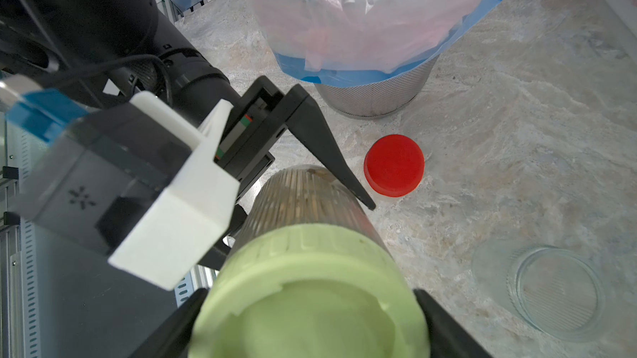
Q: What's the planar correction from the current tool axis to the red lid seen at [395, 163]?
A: The gripper should go 9.4 centimetres to the right and 3.9 centimetres down.
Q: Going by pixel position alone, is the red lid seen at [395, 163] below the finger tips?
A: No.
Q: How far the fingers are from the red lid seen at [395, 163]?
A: That's about 22.1 centimetres.
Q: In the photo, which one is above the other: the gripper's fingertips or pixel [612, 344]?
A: In the photo, the gripper's fingertips are above pixel [612, 344].
